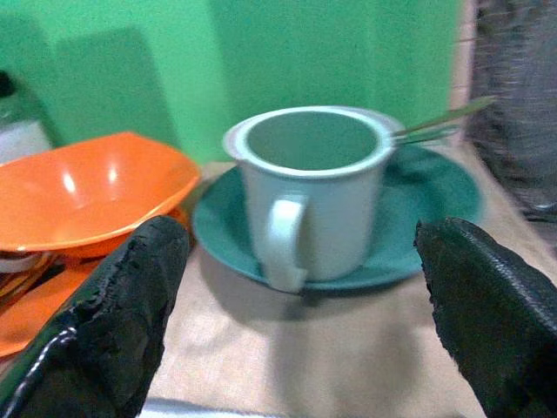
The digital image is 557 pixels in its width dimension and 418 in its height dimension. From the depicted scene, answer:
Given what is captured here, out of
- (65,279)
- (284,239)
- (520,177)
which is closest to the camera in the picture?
(284,239)

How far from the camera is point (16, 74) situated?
16.98 inches

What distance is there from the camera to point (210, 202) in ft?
1.011

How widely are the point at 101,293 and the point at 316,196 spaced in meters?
0.125

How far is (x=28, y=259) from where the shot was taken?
28.6 cm

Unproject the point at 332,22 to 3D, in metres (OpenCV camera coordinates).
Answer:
(0.054, -0.183, 0.352)

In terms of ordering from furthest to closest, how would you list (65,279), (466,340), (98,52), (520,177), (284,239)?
(520,177), (98,52), (65,279), (284,239), (466,340)

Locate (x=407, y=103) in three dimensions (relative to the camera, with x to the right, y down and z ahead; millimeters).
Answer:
(140, -110, 380)

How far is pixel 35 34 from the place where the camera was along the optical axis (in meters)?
0.403

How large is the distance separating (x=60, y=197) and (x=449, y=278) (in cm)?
35.9

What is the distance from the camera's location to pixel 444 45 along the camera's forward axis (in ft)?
1.138

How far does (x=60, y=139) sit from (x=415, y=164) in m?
0.444

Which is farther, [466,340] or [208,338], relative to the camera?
[208,338]

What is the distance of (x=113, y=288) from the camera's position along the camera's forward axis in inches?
2.59

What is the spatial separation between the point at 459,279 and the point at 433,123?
203 mm

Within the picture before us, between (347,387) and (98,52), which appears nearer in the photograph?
(347,387)

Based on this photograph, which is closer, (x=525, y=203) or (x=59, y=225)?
(x=59, y=225)

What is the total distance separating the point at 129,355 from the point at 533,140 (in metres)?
0.626

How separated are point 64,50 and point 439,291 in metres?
0.475

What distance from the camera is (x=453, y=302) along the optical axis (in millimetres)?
82

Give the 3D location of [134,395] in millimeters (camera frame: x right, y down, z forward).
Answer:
(-28, 38, 69)

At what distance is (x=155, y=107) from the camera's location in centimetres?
42.5

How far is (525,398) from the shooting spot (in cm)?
6.2
